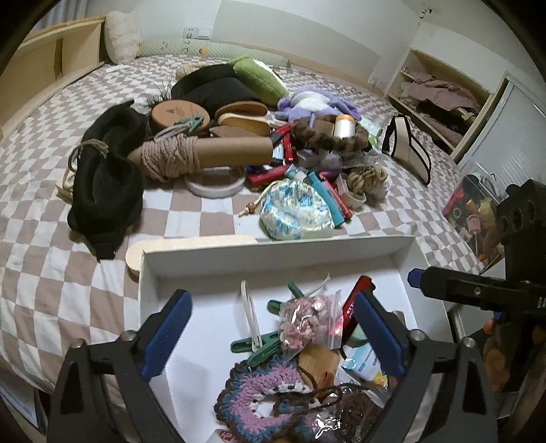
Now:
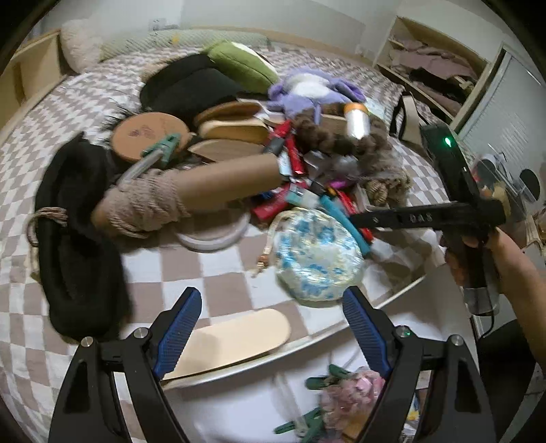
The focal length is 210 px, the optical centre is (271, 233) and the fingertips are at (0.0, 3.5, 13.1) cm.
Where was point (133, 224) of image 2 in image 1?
[158, 167]
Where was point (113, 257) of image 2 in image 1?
[137, 179]
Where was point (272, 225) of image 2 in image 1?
[262, 190]
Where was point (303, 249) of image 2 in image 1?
[284, 204]
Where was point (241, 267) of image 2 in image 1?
[231, 211]
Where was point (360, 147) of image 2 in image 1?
[340, 143]
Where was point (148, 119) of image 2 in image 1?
[181, 104]
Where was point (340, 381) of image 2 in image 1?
[298, 300]
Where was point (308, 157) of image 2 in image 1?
[300, 152]
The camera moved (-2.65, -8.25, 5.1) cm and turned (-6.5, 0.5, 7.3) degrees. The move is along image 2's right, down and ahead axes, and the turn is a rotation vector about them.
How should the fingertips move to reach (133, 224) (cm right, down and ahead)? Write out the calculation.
Same point in image 1: (158, 167)
Lens distortion: too large to triangulate
Depth ≈ 16.4 cm
Right of the camera ≈ -12.8 cm
Down from the camera ≈ -0.8 cm
Offset = (right, down, depth) − fingertips = (-12.8, -0.8, 16.4) − (0.0, 3.5, 13.1) = (-12.8, -4.3, 3.3) cm
Between the fingers? no
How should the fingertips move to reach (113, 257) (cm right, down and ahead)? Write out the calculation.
Same point in image 1: (137, 179)
Lens distortion: too large to triangulate
Depth ≈ 13.6 cm
Right of the camera ≈ -13.0 cm
Down from the camera ≈ 2.0 cm
Offset = (right, down, depth) − fingertips = (-13.0, 2.0, 13.6) − (0.0, 3.5, 13.1) = (-13.0, -1.5, 0.5) cm
Between the fingers? no
